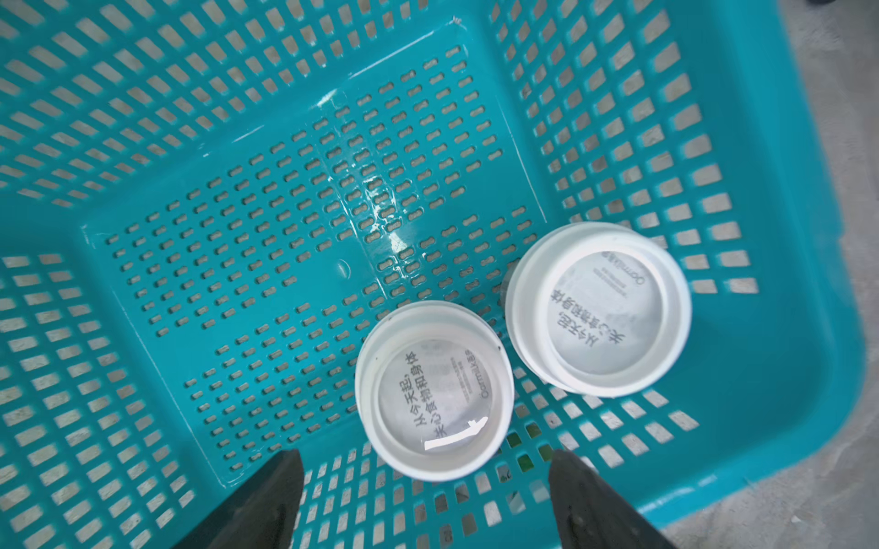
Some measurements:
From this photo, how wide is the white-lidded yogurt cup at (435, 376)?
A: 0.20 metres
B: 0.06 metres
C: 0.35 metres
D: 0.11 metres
B

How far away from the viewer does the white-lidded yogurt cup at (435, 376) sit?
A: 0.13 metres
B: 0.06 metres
A

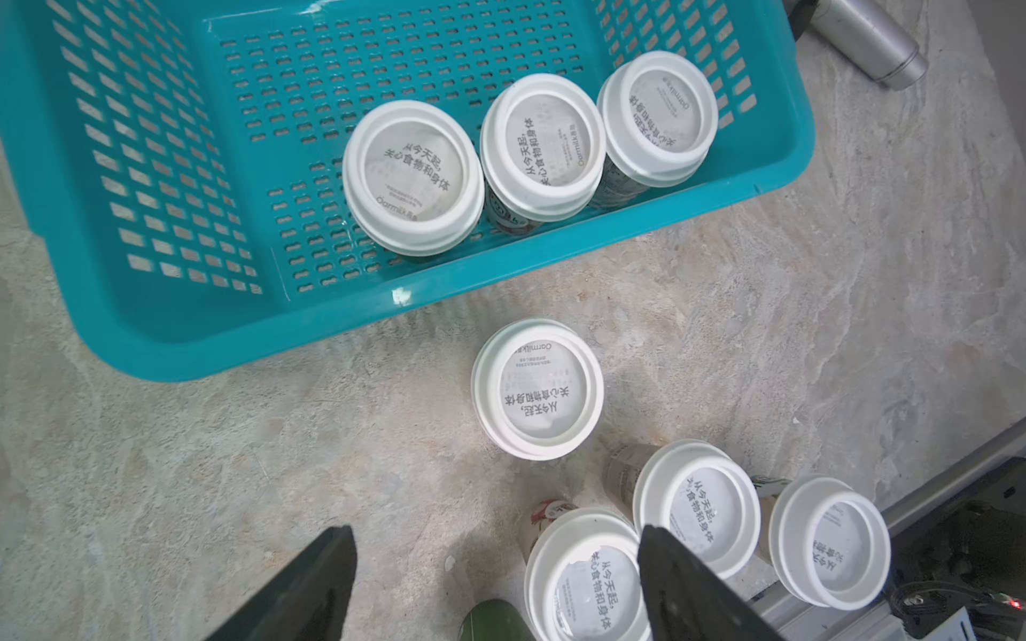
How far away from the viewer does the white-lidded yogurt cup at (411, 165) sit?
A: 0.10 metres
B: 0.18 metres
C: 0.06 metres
B

